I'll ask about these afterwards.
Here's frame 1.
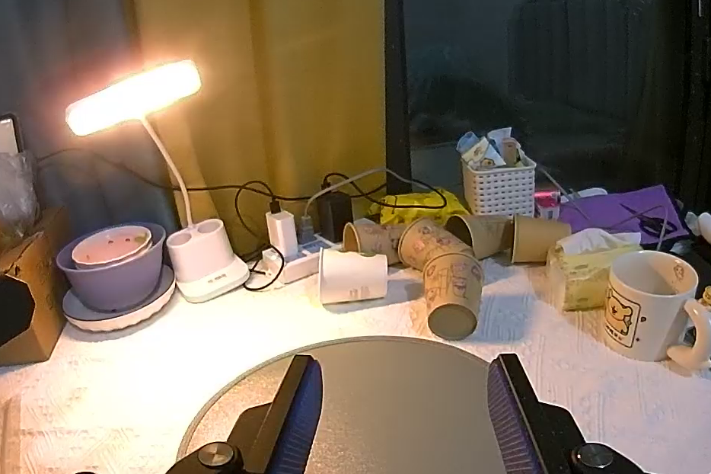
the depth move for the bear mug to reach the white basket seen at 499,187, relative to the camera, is farther
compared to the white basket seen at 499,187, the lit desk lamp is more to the left in this shot.
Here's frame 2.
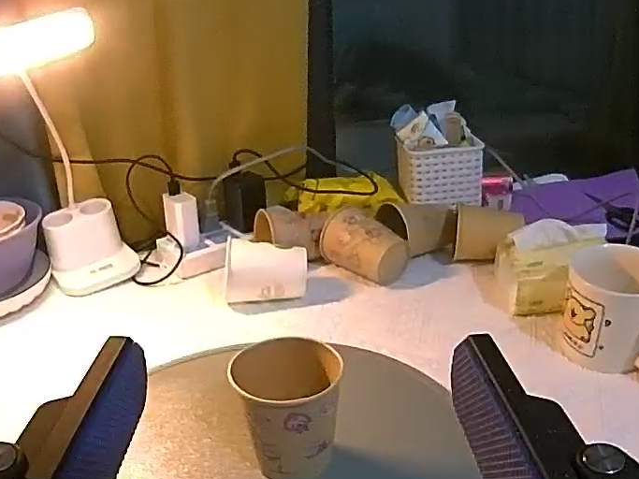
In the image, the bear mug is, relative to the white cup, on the right.
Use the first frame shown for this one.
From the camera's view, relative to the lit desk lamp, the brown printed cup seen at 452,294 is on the right.
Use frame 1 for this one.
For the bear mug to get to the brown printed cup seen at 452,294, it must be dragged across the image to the left.
